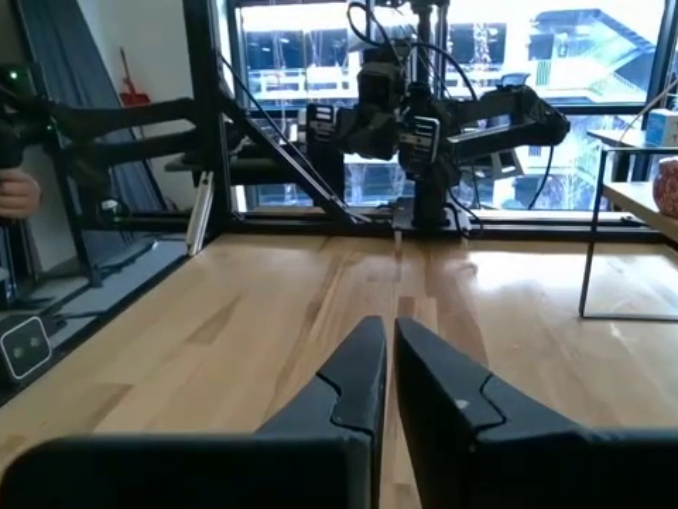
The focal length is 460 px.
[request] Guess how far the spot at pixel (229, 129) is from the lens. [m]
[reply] It's about 0.773 m away.
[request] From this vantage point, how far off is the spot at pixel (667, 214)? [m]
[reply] Looks like 0.333 m.
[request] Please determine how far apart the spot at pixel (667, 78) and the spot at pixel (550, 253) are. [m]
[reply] Looks like 3.519 m.
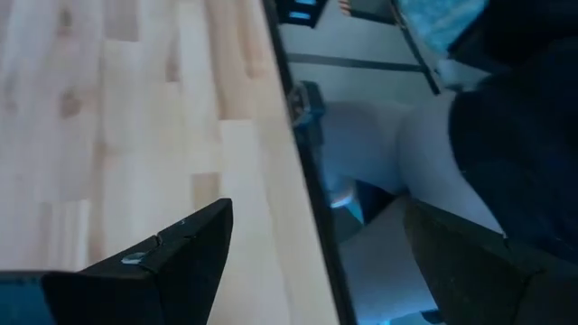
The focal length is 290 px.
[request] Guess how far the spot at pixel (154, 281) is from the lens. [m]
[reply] It's about 0.058 m away.
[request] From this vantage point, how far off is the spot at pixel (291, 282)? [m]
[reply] Looks like 0.311 m.
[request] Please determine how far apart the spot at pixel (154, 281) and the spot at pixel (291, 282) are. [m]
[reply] Looks like 0.273 m.
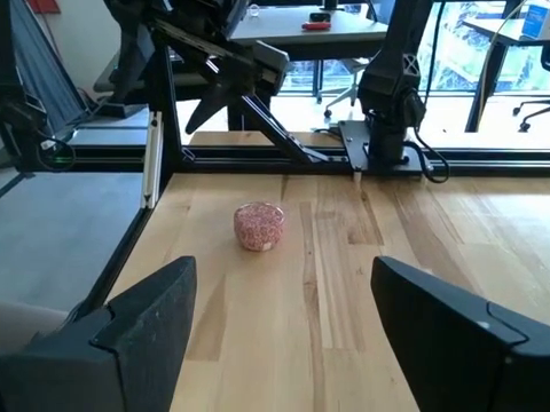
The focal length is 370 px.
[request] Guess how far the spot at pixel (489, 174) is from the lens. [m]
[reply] It's about 0.618 m away.
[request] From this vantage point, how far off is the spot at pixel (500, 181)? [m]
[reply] Looks like 0.606 m.
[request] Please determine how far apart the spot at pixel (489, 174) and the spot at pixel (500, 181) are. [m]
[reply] Looks like 0.019 m.
